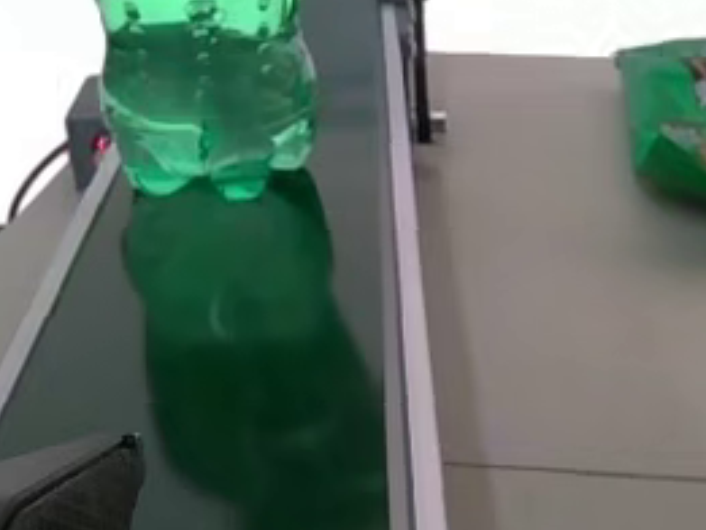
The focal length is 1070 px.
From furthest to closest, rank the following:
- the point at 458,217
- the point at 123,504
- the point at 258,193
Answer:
1. the point at 458,217
2. the point at 258,193
3. the point at 123,504

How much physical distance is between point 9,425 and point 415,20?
358mm

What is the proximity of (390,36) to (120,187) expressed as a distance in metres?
0.167

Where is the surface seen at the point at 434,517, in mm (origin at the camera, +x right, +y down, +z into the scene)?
(15, 48, 198)

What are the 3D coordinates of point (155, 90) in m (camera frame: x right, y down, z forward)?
(-0.058, -0.051, 0.325)

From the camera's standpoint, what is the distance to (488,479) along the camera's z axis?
0.313 m

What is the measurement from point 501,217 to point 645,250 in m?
0.063

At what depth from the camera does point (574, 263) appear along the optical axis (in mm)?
420

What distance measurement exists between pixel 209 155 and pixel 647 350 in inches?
6.39

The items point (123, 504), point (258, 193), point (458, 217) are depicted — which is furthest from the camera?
point (458, 217)

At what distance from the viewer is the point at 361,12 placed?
500 mm

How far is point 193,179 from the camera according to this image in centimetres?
33.8

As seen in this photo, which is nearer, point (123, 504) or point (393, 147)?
point (123, 504)

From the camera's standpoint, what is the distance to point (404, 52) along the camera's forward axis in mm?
465

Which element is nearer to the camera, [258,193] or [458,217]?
[258,193]

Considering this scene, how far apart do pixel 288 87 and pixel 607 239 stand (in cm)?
16.9

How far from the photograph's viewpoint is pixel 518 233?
446mm

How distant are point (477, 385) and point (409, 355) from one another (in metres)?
0.111

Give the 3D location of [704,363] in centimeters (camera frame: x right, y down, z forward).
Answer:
(12.0, 3.4, 35.8)

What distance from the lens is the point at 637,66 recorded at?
0.526m

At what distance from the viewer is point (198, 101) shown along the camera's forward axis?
0.325 metres

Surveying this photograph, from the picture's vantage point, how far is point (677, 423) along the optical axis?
1.081ft
